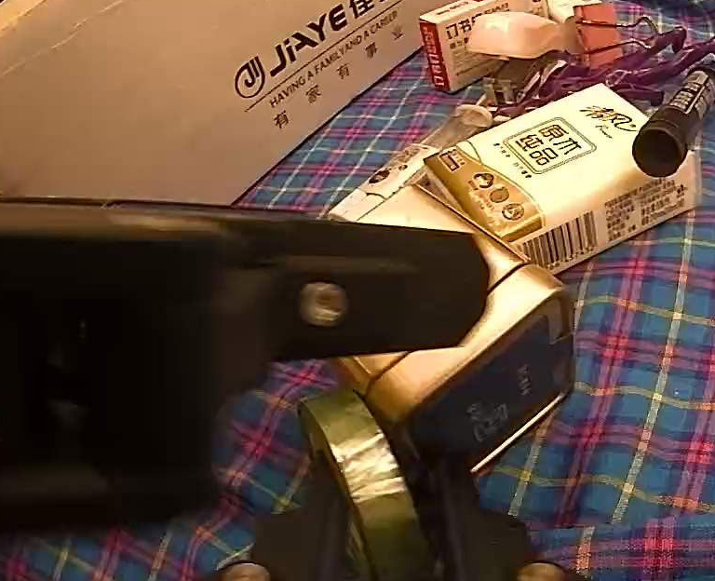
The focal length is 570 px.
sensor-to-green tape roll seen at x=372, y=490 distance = 9.5 centimeters
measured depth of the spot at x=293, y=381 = 16.7 centimeters
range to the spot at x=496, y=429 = 11.9 centimeters
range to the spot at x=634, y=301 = 14.7 centimeters
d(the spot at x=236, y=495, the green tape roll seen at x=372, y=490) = 6.1 centimeters
